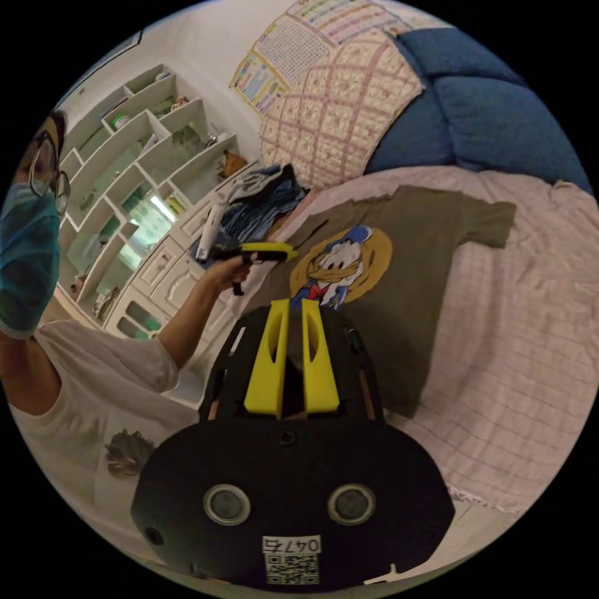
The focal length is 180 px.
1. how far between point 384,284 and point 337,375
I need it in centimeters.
roughly 20.2 centimeters
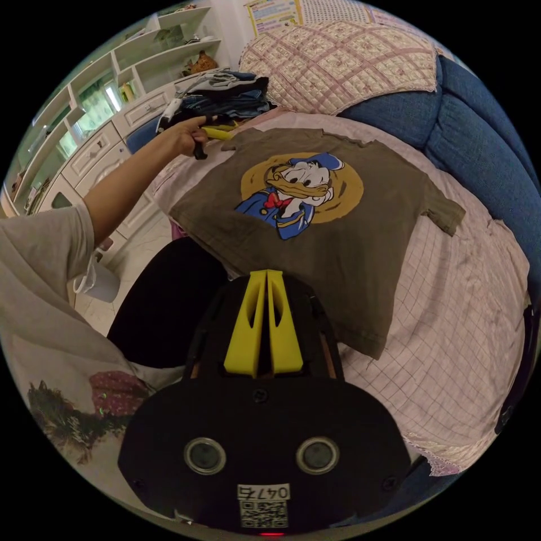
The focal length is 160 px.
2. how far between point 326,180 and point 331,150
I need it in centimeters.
roughly 13.2 centimeters
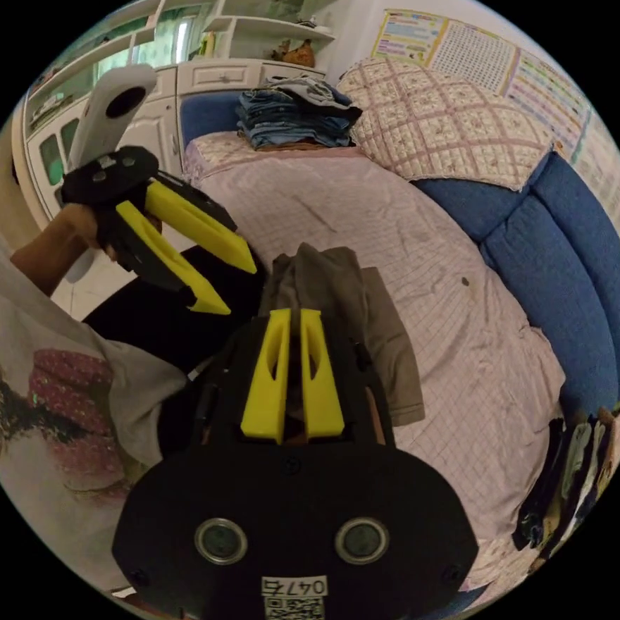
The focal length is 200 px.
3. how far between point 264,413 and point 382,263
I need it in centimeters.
roughly 33.7 centimeters
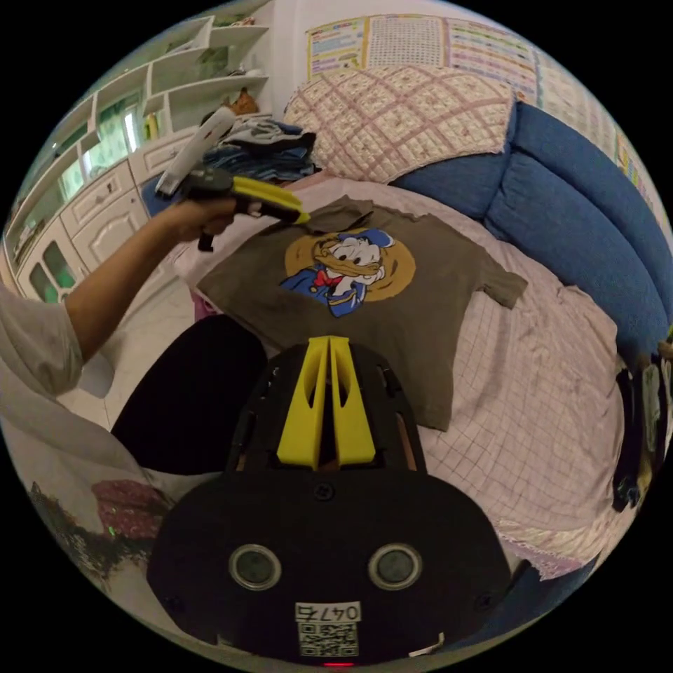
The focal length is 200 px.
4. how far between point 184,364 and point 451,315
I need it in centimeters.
roughly 36.1 centimeters
